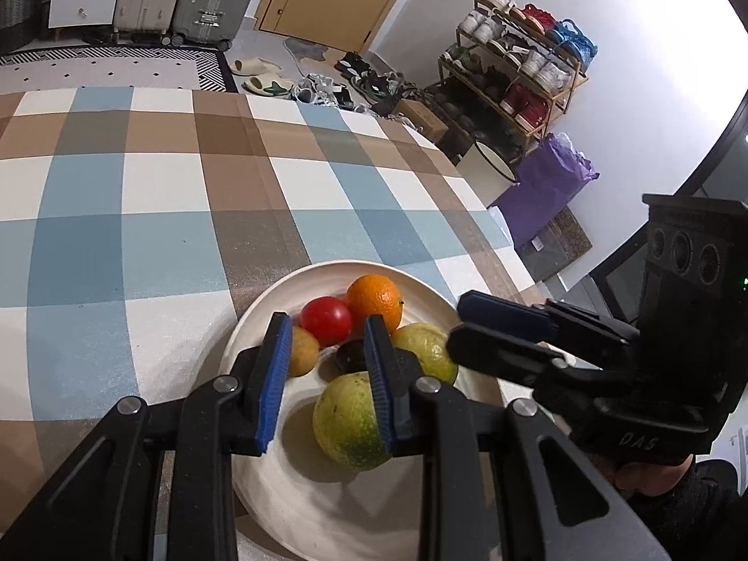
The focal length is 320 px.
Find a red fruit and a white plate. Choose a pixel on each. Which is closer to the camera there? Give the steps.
Red fruit: pixel (325, 317), depth ≈ 17.1 cm
White plate: pixel (319, 506), depth ≈ 12.5 cm
Comparison: 12.5 < 17.1
Answer: white plate
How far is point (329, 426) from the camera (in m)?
0.13
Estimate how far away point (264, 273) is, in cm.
20.9
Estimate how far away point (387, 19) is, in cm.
201.6
